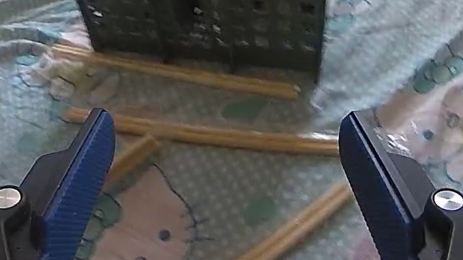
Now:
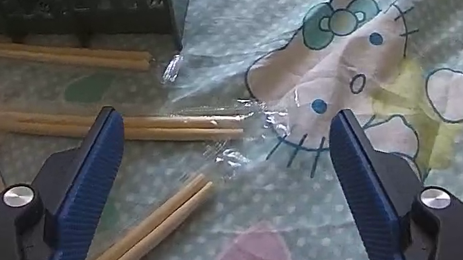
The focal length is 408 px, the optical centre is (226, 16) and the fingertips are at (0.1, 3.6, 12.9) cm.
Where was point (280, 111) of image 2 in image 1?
[401, 137]
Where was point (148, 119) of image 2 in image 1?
[298, 136]
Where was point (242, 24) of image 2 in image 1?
[366, 69]
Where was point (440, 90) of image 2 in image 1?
out of view
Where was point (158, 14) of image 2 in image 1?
[309, 55]
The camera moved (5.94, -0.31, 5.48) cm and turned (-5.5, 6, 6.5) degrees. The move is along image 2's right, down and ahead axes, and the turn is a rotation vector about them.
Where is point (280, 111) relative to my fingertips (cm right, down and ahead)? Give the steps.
Match in image 1: (401, 137)
Lens distortion: too large to triangulate
Estimated depth ≈ 17.3 cm
Right of the camera = (x - centre x) · depth / focal length = (280 - 226) · 17.3 / 408 = 2.3 cm
Down from the camera = (y - centre y) · depth / focal length = (111 - 16) · 17.3 / 408 = 4.0 cm
Offset = (right, down, depth) - fingertips = (2.3, 4.0, 17.3) - (0.1, 3.6, 12.9) = (2.2, 0.4, 4.4) cm
Would closing now pinch that exact spot? no
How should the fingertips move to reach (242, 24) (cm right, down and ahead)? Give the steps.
Match in image 1: (366, 69)
Lens distortion: too large to triangulate
Estimated depth ≈ 21.5 cm
Right of the camera = (x - centre x) · depth / focal length = (242 - 226) · 21.5 / 408 = 0.8 cm
Down from the camera = (y - centre y) · depth / focal length = (24 - 16) · 21.5 / 408 = 0.4 cm
Offset = (right, down, depth) - fingertips = (0.8, 0.4, 21.5) - (0.1, 3.6, 12.9) = (0.7, -3.2, 8.6) cm
Would closing now pinch that exact spot? no
